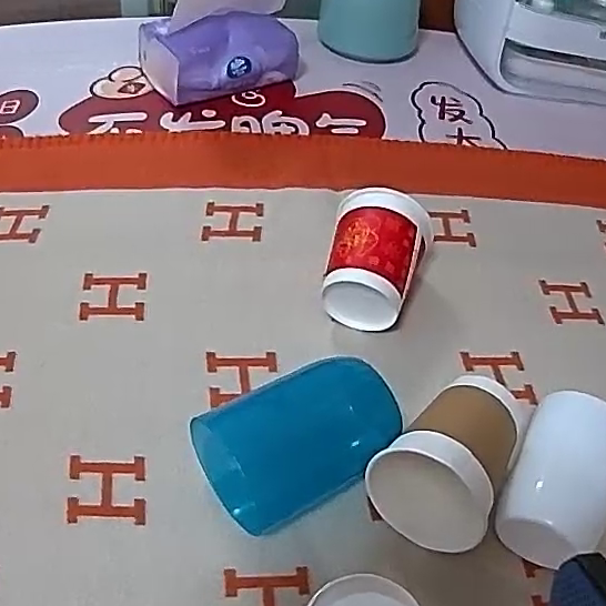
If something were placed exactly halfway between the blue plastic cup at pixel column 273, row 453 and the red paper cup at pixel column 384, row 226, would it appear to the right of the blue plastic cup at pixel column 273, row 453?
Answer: Yes.
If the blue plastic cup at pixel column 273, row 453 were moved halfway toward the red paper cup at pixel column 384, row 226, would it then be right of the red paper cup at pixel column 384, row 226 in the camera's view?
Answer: No.
